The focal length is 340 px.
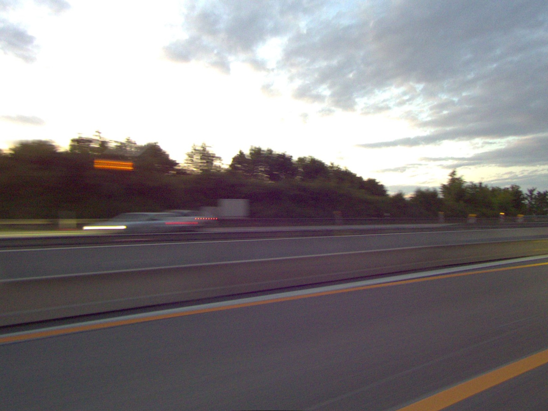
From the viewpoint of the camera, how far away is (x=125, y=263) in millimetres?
5498

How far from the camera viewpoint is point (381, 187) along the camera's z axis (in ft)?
260

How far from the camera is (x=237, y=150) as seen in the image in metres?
57.3

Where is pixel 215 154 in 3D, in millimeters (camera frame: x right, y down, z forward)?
(-9319, -7714, 53584)

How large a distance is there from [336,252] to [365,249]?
1.00 metres

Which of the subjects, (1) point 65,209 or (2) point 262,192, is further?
(2) point 262,192

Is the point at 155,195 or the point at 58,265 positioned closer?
the point at 58,265

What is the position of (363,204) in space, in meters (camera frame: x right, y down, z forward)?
(11.86, -0.11, 44.92)

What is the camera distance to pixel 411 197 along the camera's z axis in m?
51.5

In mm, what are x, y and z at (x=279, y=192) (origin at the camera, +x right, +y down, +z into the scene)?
(664, -1390, 38686)

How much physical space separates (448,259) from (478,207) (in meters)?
60.6

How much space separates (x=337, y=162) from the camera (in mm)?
68795

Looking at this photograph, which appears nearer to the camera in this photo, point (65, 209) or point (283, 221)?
point (65, 209)

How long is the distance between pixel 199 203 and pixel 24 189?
1440 centimetres

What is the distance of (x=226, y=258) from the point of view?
6.48 m

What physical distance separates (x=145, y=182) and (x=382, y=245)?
26.0m

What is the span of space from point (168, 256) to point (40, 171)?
1094 inches

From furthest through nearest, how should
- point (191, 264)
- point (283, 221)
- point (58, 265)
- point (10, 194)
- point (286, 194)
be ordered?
point (286, 194)
point (283, 221)
point (10, 194)
point (191, 264)
point (58, 265)

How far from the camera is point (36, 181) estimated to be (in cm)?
2663

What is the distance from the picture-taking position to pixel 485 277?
744 centimetres

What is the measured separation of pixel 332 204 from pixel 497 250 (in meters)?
32.2

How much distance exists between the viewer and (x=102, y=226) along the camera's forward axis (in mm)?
26617

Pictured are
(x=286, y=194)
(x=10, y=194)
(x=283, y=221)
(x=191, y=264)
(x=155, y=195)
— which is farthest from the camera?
(x=286, y=194)
